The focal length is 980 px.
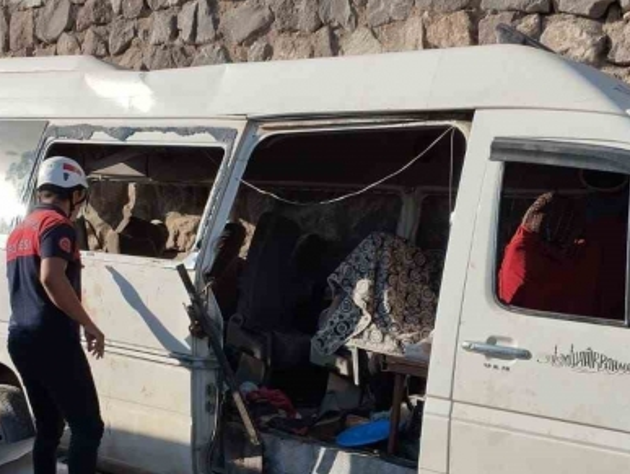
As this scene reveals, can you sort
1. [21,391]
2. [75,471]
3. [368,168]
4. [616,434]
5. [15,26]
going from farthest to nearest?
[15,26] → [368,168] → [21,391] → [75,471] → [616,434]

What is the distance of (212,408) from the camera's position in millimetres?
4876

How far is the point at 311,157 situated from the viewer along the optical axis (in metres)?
6.47

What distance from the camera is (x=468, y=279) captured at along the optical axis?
416cm

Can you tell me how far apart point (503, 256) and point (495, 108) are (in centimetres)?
64

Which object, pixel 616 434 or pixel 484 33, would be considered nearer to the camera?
pixel 616 434

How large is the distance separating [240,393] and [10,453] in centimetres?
130

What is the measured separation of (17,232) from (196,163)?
7.53 ft

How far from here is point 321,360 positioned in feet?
18.2

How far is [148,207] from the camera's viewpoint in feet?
25.6

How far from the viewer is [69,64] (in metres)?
6.17

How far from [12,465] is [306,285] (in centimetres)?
224

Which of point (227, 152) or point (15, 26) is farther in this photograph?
point (15, 26)

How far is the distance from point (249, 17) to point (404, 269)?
3.32 meters

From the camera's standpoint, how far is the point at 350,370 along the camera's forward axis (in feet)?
18.0

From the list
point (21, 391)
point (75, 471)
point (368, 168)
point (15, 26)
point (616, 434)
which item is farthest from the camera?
point (15, 26)

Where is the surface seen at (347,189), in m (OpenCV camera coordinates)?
(0.22, -0.32, 6.80)

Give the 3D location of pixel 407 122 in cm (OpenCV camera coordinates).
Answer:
(42, -52, 453)

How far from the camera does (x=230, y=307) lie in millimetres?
6155

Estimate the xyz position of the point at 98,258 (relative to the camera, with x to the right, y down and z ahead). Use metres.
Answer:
(-1.17, 0.11, 5.25)

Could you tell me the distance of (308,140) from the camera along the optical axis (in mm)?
6153

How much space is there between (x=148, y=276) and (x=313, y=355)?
1.13 m

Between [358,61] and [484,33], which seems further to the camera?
[484,33]
